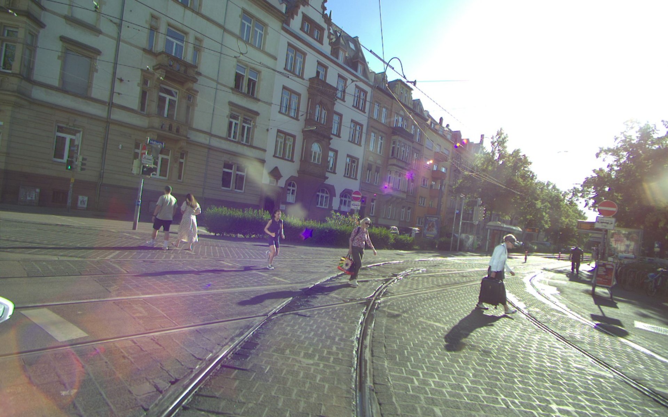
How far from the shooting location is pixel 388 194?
43.9 m

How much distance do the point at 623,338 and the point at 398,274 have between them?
650cm

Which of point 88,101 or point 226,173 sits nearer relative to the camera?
point 88,101

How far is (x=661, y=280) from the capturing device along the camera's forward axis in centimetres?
1597

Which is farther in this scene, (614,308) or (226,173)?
(226,173)

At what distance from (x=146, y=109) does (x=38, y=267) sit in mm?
18767

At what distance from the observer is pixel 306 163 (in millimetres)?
32524

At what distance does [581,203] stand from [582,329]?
32975 millimetres

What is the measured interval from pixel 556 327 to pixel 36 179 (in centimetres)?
2428

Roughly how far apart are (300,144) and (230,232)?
58.2ft

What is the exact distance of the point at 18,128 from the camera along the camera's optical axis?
18.0 m

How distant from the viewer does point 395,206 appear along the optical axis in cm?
4661

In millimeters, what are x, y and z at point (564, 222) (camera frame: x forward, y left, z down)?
(74130, -49359, 1024)

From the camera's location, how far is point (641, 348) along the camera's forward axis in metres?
6.50

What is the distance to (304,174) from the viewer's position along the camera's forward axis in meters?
32.4

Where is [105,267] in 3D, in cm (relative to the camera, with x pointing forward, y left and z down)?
(745, 500, 104)

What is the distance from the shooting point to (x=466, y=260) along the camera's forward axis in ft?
76.1

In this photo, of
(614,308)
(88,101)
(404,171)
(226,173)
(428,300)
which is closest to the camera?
(428,300)

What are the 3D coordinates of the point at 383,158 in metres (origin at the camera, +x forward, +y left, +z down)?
(43.67, -6.17, -7.29)

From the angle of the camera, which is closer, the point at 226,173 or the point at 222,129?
the point at 222,129

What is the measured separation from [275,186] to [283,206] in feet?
6.53

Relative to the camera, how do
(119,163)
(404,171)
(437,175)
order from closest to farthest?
1. (119,163)
2. (404,171)
3. (437,175)

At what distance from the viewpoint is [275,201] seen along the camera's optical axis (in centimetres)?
3153
